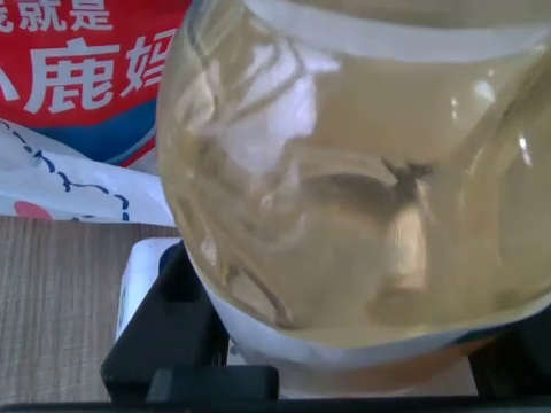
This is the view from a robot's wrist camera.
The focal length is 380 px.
Q: Between pixel (x=40, y=36) and pixel (x=35, y=140), which is further from where the shot was taken?
A: pixel (x=35, y=140)
Q: How much farther from the camera is pixel (x=18, y=254) than pixel (x=86, y=24)?
A: 3.0 centimetres
Q: pixel (x=20, y=147) further than 30 centimetres from cam
A: no
Q: the depth at pixel (x=198, y=312)?
A: 8.3 centimetres
Q: What is the distance between the camera and pixel (x=71, y=204)?
A: 16.7 centimetres
